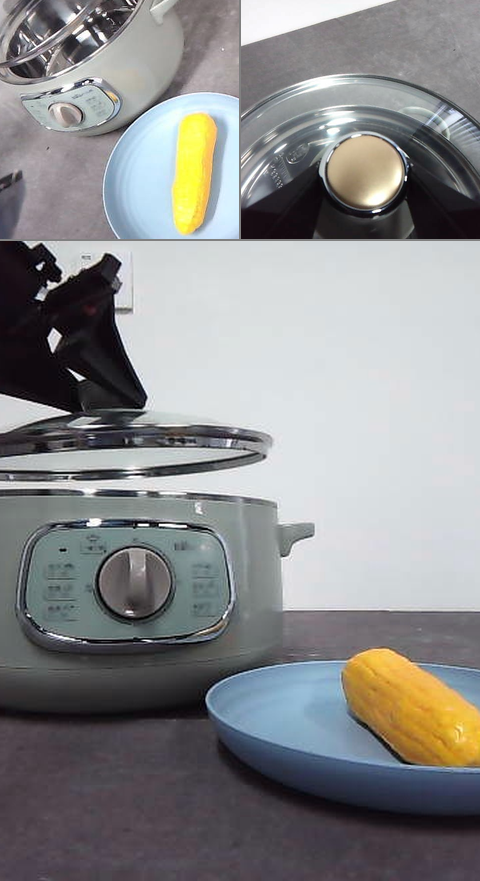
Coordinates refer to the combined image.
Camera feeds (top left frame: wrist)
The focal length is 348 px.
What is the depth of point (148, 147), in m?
0.427
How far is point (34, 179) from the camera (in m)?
0.487
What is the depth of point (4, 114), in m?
0.608
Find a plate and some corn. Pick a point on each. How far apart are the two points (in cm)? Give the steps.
Plate: at (138, 161), depth ~ 42.1 cm
Corn: at (194, 170), depth ~ 35.0 cm
Gap across the image ~ 5.7 cm
Depth gap = 42.1 - 35.0 = 7.1 cm
Distance = sqrt(gap across the image**2 + depth gap**2) = sqrt(5.7**2 + 7.1**2) = 9.1 cm
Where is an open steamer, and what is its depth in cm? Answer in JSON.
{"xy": [124, 67], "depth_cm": 39.1}
